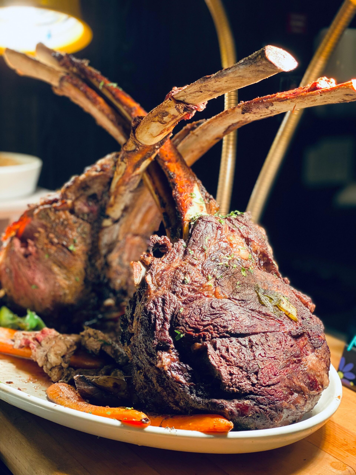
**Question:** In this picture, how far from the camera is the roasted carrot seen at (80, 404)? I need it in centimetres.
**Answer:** 57.2 centimetres

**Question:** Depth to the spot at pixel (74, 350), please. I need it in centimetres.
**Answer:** 70.0 centimetres

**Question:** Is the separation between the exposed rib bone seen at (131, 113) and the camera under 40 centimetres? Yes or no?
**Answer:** no

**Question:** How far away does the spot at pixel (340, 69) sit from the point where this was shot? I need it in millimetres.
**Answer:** 798 millimetres

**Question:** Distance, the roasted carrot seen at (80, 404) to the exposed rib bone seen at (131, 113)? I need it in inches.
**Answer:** 13.7 inches

